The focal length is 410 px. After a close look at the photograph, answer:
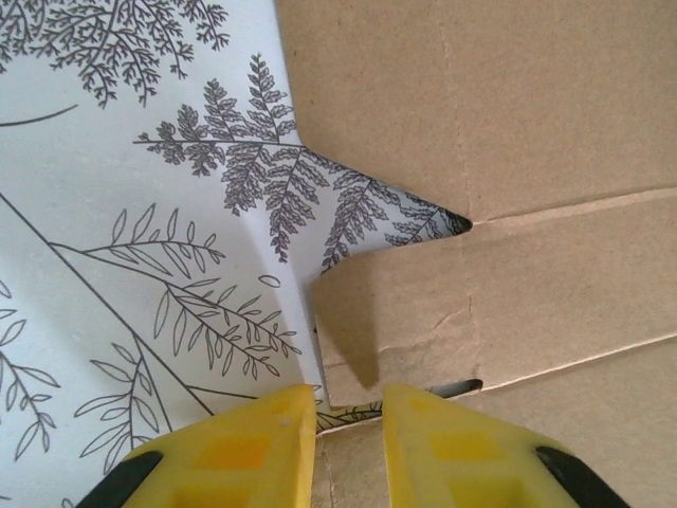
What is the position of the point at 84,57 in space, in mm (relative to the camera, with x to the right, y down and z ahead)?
(-54, -41, 86)

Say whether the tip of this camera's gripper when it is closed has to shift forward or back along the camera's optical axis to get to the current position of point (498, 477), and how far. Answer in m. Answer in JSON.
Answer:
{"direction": "back", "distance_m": 0.036}

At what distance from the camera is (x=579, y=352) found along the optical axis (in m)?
0.11

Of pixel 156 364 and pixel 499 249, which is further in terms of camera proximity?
pixel 499 249

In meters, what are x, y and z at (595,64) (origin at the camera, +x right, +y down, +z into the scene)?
(0.073, -0.055, 0.118)

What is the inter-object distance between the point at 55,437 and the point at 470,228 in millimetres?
103

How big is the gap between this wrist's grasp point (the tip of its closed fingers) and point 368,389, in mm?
6

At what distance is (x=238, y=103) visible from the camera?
3.69 inches

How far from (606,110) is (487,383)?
0.282ft

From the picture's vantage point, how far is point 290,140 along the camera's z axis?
0.10m

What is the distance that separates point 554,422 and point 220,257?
98 mm

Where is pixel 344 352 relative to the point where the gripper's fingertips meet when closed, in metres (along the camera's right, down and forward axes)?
(-0.001, -0.012, 0.002)

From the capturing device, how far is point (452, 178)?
10.5cm

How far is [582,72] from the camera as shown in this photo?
11.7 centimetres

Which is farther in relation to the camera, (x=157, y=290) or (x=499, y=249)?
(x=499, y=249)

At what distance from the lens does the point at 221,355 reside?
90 millimetres

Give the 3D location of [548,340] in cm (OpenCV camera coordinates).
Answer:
(5.6, 2.3, 11.1)

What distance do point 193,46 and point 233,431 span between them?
81 millimetres

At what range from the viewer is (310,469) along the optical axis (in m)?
0.09

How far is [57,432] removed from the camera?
8.1 centimetres

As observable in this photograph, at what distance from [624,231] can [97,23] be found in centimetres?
14.4

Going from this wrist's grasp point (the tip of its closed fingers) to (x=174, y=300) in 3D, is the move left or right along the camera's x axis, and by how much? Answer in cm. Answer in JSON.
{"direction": "left", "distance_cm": 3.8}

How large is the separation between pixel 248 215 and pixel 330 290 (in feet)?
0.08

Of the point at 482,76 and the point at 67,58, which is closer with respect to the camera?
the point at 67,58

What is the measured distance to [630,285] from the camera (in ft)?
0.39
